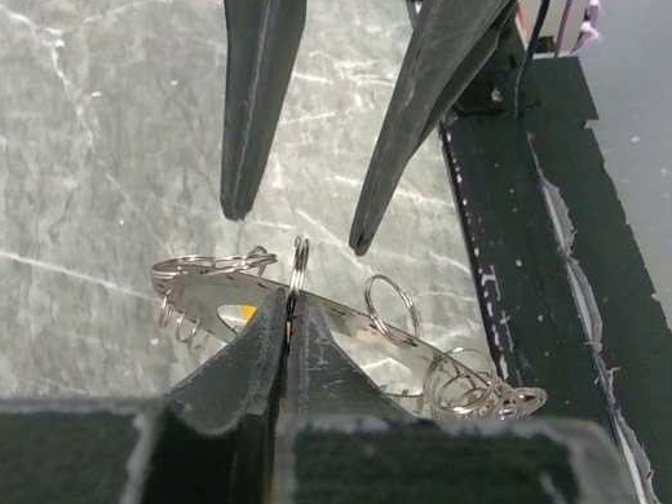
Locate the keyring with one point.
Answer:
(392, 309)

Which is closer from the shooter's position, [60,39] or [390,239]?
[390,239]

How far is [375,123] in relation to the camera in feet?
1.475

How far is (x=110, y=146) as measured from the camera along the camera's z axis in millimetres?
443

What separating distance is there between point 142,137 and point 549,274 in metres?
0.329

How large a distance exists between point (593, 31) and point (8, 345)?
1.722 feet

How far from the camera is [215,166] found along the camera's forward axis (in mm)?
435

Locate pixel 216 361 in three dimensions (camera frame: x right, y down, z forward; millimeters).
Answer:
(-21, 19, 96)

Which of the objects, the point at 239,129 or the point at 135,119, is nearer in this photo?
the point at 239,129

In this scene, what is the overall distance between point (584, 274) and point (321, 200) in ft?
0.636

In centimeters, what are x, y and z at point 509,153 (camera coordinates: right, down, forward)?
(13.4, -7.6, 43.3)

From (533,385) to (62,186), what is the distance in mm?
373

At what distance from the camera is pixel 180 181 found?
0.430 m

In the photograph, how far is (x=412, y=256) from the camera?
0.403 meters

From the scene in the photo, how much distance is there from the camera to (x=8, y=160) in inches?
17.27

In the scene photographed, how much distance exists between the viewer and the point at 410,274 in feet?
1.305

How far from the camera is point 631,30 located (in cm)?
48.3

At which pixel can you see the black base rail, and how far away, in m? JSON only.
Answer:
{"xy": [534, 247], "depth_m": 0.402}

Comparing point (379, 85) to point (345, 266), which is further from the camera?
point (379, 85)
